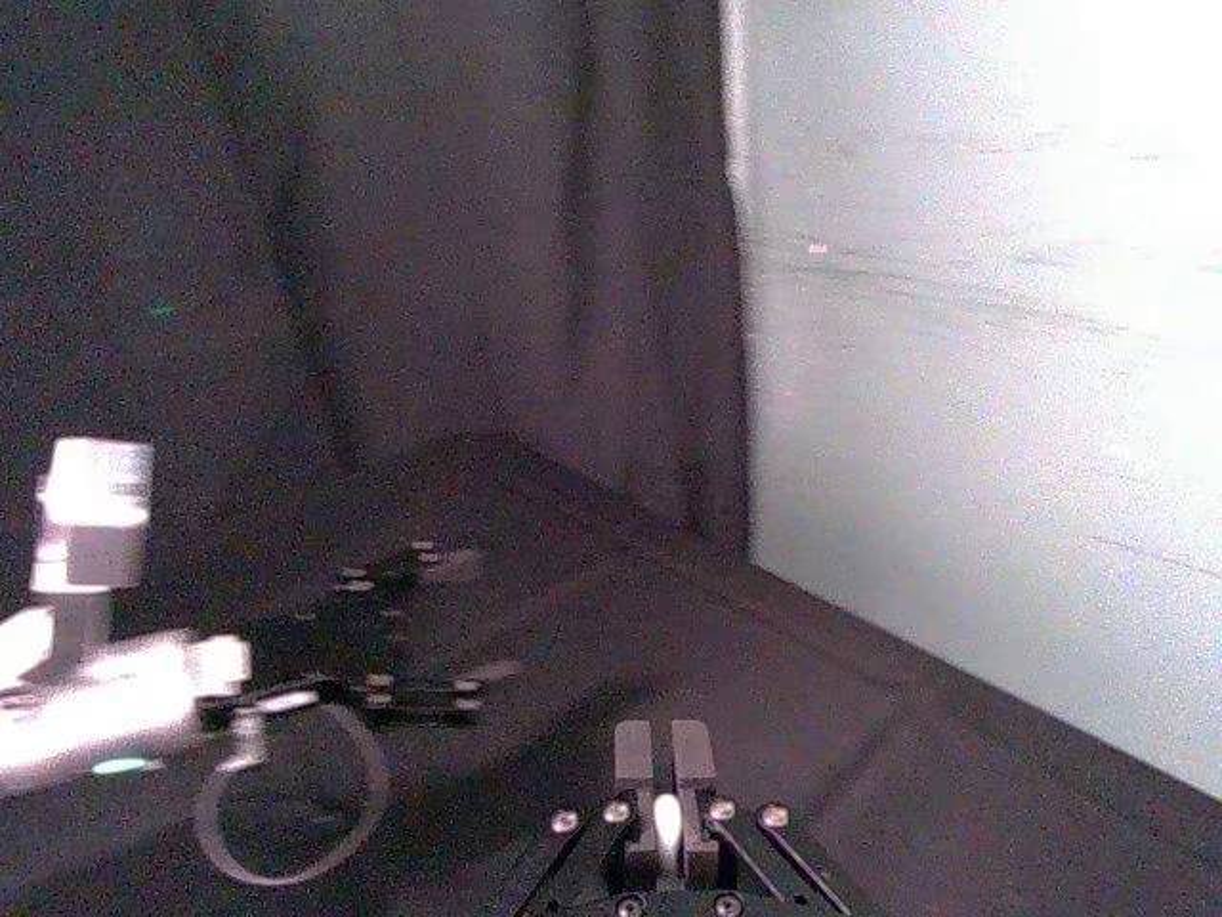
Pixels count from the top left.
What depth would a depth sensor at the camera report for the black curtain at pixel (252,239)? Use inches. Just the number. 27.2
